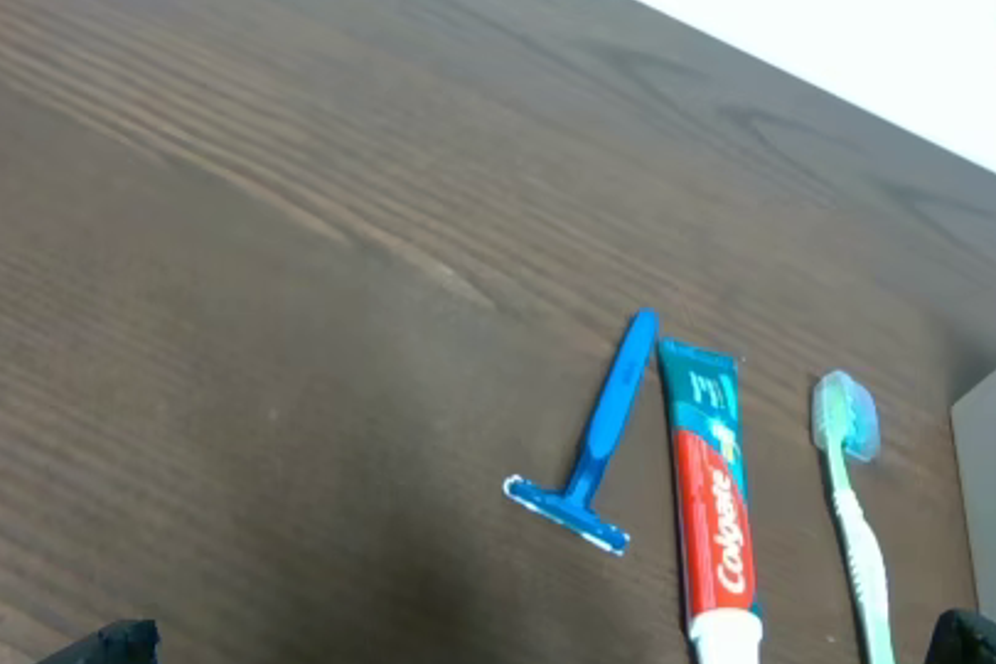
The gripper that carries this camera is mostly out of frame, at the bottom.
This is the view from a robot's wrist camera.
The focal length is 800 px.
Q1. Please find the distance between the blue razor near x=561, y=507 and the gripper's fingertips. [centimeters] A rough figure will do. Say it as you would aloud.
A1. Seventeen centimetres.

Q2. The toothpaste tube near x=699, y=372 sits on which side of the fingers, left or right?
A2. Right.

Q3. How far left or right should I steer the arm to line up with the toothbrush near x=847, y=434 in centimeters? A rough figure will do. Say it as you would aloud.
A3. Right: thirteen centimetres.

Q4. How far does the hand need to go straight ahead to be even with the toothbrush near x=847, y=434 in centimeters? A rough figure will do. Say it as you would aloud.
A4. Twenty-one centimetres.

